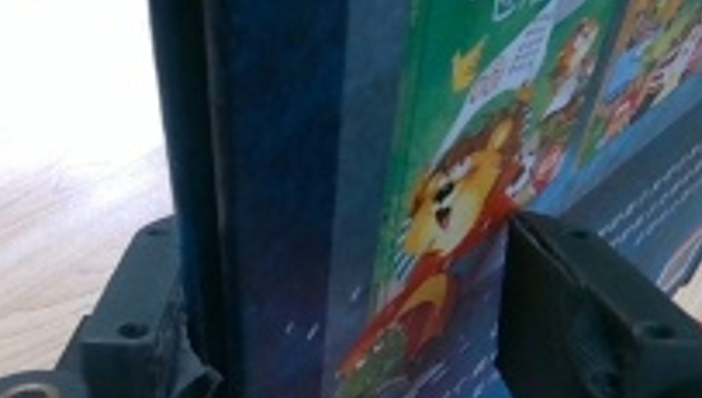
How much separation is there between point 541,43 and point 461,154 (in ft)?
0.052

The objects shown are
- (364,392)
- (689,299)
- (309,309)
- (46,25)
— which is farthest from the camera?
(46,25)

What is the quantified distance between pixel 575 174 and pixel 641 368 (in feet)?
0.209

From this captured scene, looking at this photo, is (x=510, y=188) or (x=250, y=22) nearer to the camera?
(x=250, y=22)

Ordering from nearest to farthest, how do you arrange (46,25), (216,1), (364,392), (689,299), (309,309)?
1. (216,1)
2. (309,309)
3. (364,392)
4. (689,299)
5. (46,25)

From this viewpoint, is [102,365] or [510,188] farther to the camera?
[510,188]

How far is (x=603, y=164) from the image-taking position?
148 millimetres

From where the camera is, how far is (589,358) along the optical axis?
83mm

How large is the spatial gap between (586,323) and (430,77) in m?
0.033

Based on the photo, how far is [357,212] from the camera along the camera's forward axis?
0.255 ft

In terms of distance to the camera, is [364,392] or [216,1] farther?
[364,392]

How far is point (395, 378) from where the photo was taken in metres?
0.112

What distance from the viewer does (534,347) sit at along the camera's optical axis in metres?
0.096

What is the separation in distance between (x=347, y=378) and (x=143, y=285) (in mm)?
29

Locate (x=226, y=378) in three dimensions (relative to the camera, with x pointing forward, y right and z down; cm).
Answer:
(7.7, -1.3, 1.9)

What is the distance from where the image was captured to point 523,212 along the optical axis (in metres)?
0.108

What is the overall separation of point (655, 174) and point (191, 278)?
145 millimetres

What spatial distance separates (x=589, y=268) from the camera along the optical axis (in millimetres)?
90

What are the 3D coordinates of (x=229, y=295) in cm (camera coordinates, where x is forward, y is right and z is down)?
(7.0, -1.2, 0.9)

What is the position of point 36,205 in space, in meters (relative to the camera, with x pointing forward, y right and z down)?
(0.339, -0.147, 0.003)

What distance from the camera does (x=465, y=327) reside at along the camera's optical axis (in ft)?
0.428

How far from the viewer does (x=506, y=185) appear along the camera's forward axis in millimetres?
103
